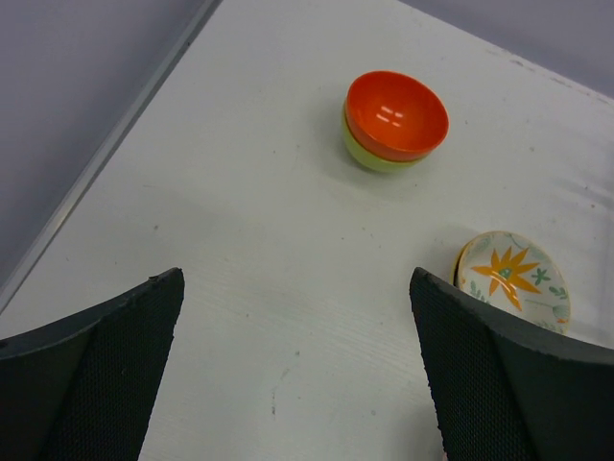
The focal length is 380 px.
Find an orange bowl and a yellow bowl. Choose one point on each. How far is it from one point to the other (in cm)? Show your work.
Orange bowl: at (397, 119), depth ≈ 42.8 cm
Yellow bowl: at (369, 160), depth ≈ 40.0 cm
Difference across the image ≈ 6.4 cm
Depth difference = 42.8 - 40.0 = 2.8 cm
Straight-line distance = √(difference across the image² + depth difference²) = √(6.4² + 2.8²) = 7.0 cm
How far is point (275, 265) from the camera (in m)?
0.390
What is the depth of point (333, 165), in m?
0.442
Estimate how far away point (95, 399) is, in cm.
9.0
